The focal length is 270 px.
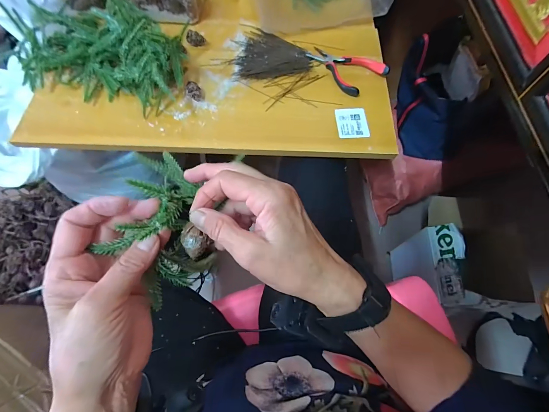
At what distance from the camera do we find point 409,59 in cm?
64.5

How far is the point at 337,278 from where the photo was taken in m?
0.202

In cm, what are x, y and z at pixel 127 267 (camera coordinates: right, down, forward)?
(-10.1, 4.3, 19.2)

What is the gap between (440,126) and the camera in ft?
2.017

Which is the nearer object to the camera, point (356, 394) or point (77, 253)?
point (77, 253)

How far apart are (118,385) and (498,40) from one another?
1.593 feet

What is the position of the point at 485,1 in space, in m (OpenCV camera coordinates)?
(0.251, -0.244, 0.319)

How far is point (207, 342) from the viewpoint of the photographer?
16.30 inches

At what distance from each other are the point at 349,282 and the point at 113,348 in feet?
0.539

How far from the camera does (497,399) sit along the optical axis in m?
0.230

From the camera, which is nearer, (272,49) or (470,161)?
(272,49)

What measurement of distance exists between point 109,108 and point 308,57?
13.98 inches

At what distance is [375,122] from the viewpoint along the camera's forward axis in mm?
445

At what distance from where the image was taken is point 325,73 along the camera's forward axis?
1.582 feet

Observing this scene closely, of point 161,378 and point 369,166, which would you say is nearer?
point 161,378

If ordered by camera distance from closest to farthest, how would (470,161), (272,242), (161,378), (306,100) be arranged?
(272,242)
(161,378)
(306,100)
(470,161)

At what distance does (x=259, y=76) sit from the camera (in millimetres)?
484

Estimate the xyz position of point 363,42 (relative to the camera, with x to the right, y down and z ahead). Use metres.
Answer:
(0.169, -0.309, 0.515)

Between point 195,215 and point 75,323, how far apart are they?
9.8 centimetres

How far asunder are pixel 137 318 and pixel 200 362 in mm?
240

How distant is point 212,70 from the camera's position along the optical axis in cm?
49.1

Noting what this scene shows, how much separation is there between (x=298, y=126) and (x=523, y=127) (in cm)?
28.4

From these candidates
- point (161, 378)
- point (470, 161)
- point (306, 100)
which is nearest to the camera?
point (161, 378)
